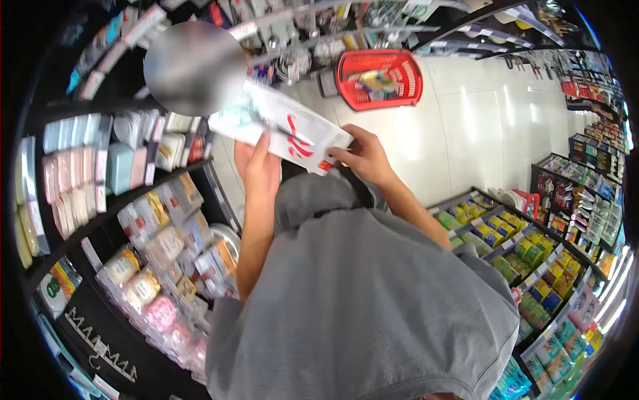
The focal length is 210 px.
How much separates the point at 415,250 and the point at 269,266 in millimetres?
194

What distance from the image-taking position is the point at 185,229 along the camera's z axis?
0.871 m

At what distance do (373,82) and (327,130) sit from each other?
0.992 m

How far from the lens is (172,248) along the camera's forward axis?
0.723m

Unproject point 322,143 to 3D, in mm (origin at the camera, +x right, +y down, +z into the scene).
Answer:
(-7, -95, 331)

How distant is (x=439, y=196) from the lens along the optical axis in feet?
4.971

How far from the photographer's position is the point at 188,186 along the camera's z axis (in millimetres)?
992

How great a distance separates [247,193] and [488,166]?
2274 millimetres

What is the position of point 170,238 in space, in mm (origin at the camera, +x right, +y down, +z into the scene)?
(-720, 172, 724)

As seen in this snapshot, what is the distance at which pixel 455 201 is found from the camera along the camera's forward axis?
4.709 ft

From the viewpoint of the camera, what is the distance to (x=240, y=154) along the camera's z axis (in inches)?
11.70

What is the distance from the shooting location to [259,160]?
282mm

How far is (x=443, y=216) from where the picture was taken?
1.354m

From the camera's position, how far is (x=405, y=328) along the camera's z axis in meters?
0.152

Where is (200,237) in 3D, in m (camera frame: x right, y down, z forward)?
(-0.715, 0.210, 0.983)
